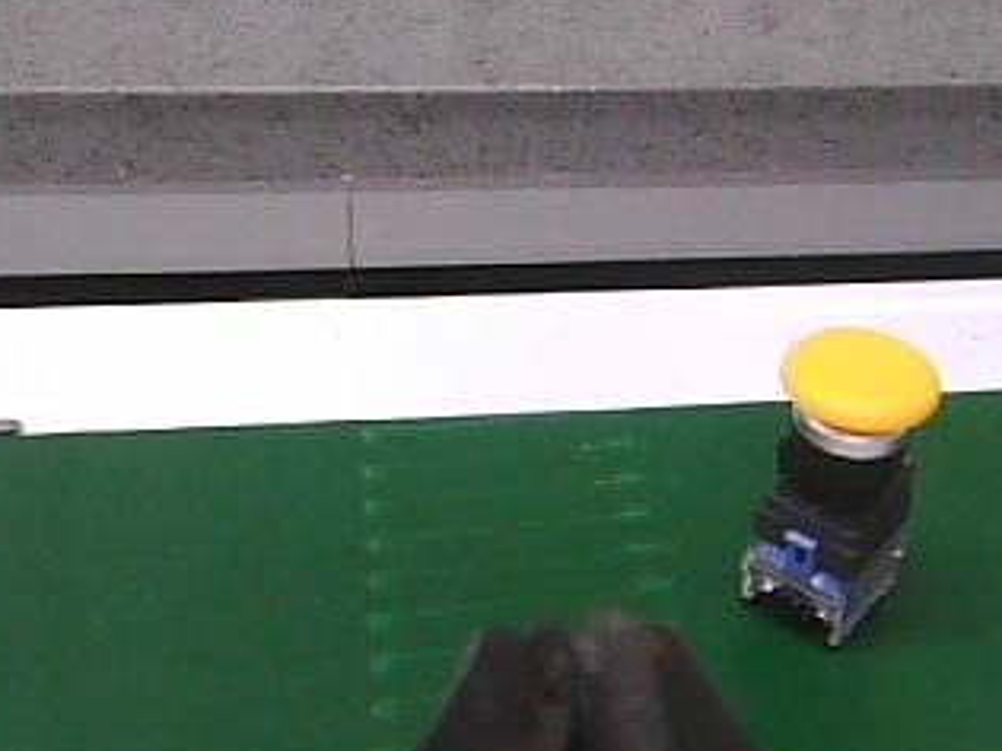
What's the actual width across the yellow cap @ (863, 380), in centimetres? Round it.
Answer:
4 centimetres
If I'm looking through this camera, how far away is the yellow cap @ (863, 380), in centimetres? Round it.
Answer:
36 centimetres
